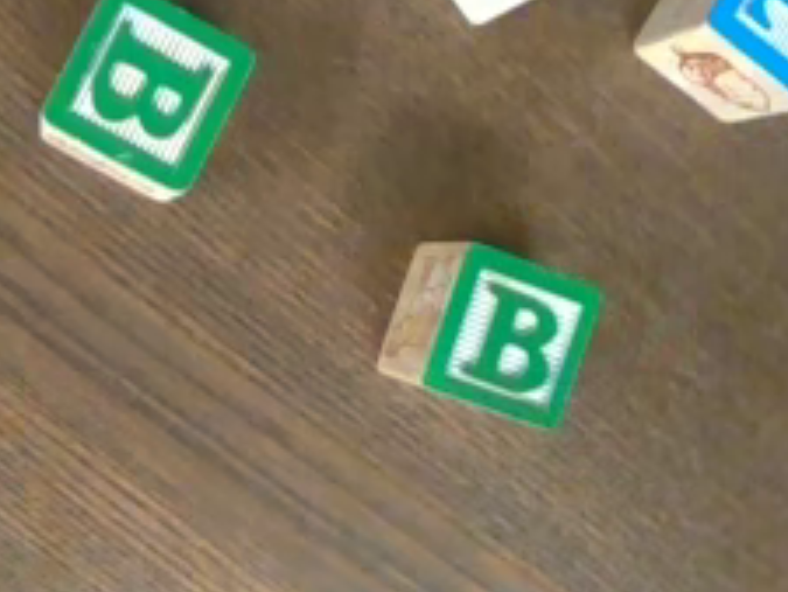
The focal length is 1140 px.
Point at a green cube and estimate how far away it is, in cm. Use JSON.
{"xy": [159, 68], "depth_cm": 20.7}
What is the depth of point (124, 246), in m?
0.238
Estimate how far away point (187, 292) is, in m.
0.241
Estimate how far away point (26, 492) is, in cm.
23.7
